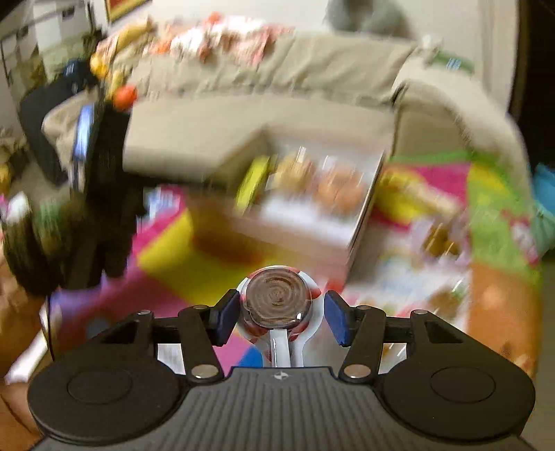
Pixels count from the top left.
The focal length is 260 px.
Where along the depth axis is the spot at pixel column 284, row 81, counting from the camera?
99 cm
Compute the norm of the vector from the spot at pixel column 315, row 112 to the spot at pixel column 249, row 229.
67 cm
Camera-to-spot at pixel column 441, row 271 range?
26 cm
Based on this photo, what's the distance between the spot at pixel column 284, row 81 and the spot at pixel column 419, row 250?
100 cm
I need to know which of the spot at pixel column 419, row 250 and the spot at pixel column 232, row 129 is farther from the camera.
The spot at pixel column 232, row 129
